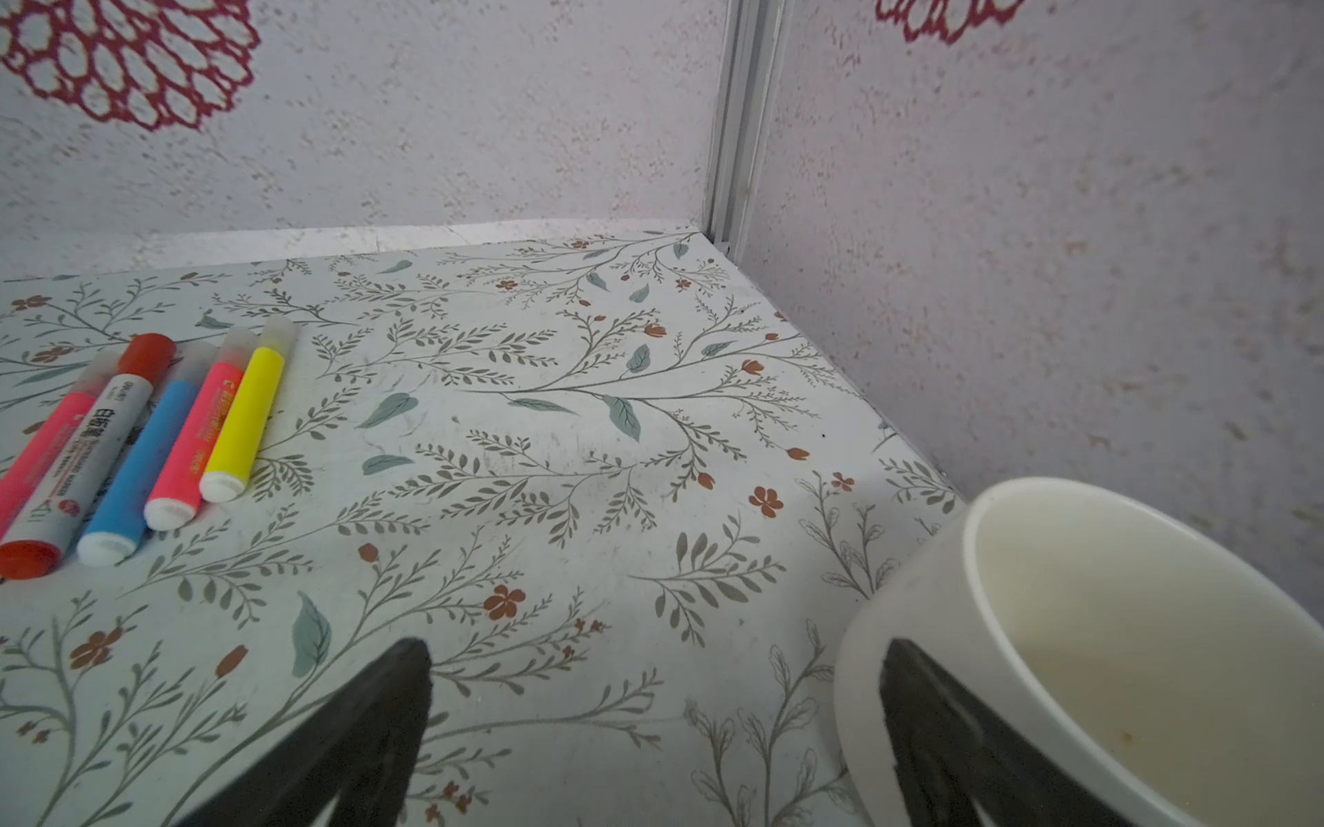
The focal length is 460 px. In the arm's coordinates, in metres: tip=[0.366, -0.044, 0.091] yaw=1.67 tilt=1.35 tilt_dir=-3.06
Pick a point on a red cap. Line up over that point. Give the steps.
Red cap: pixel (149, 354)
Going straight down, the gripper lands at: (642, 787)
Gap right in the picture ~ -0.277 m
Gap up in the picture ~ 0.176 m
Picture right, in the arm's axes = (cos(yaw), sin(yaw)) = (cos(1.67), sin(1.67)) = (-0.099, 0.995)
Picture up, in the arm's axes = (-sin(yaw), cos(yaw)) = (-0.995, -0.099)
Move = gap right * picture right + gap up * picture up = -0.277 * (-0.099, 0.995) + 0.176 * (-0.995, -0.099) = (-0.148, -0.293) m
Goal = tip + move = (0.366, -0.044) + (-0.148, -0.293) = (0.218, -0.337) m
Length of the move = sqrt((-0.148)**2 + (-0.293)**2) = 0.328 m
Lined up to begin with (within 0.02 m)? 0.328 >= 0.02, so no
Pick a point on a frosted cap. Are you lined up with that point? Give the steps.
Frosted cap: pixel (278, 334)
Going straight down, the gripper lands at: (642, 787)
Gap right in the picture ~ -0.225 m
Gap up in the picture ~ 0.204 m
Picture right, in the arm's axes = (cos(yaw), sin(yaw)) = (cos(1.67), sin(1.67)) = (-0.099, 0.995)
Picture up, in the arm's axes = (-sin(yaw), cos(yaw)) = (-0.995, -0.099)
Move = gap right * picture right + gap up * picture up = -0.225 * (-0.099, 0.995) + 0.204 * (-0.995, -0.099) = (-0.181, -0.244) m
Goal = tip + move = (0.366, -0.044) + (-0.181, -0.244) = (0.185, -0.288) m
Length of the move = sqrt((-0.181)**2 + (-0.244)**2) = 0.304 m
Lined up (within 0.02 m)? 0.304 >= 0.02, so no
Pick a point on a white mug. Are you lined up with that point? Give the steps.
White mug: pixel (1128, 644)
Going straight down, the gripper lands at: (642, 787)
Gap right in the picture ~ 0.141 m
Gap up in the picture ~ 0.019 m
Picture right, in the arm's axes = (cos(yaw), sin(yaw)) = (cos(1.67), sin(1.67)) = (-0.099, 0.995)
Picture up, in the arm's axes = (-sin(yaw), cos(yaw)) = (-0.995, -0.099)
Move = gap right * picture right + gap up * picture up = 0.141 * (-0.099, 0.995) + 0.019 * (-0.995, -0.099) = (-0.033, 0.138) m
Goal = tip + move = (0.366, -0.044) + (-0.033, 0.138) = (0.333, 0.094) m
Length of the move = sqrt((-0.033)**2 + 0.138**2) = 0.142 m
Lined up (within 0.02 m)? 0.142 >= 0.02, so no
